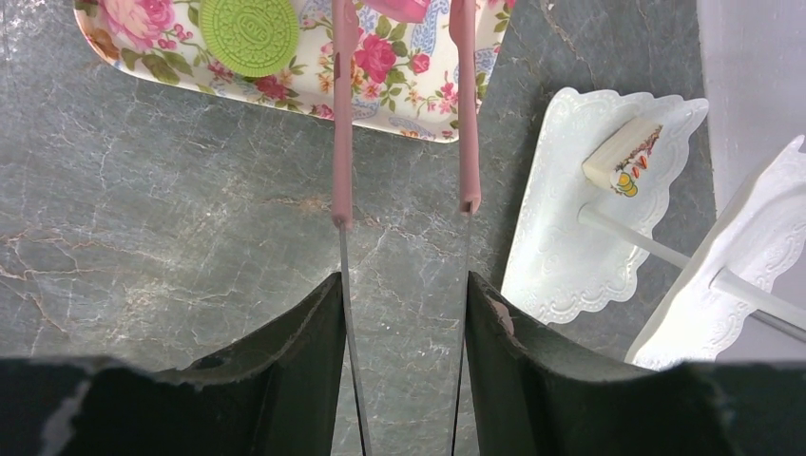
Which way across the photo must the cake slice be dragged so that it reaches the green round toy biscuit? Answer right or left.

left

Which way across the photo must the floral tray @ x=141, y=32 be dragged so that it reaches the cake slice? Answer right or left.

right

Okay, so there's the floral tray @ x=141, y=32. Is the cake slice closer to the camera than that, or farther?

farther

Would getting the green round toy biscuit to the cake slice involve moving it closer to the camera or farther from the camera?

farther

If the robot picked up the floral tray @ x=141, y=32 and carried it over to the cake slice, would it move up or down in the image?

down

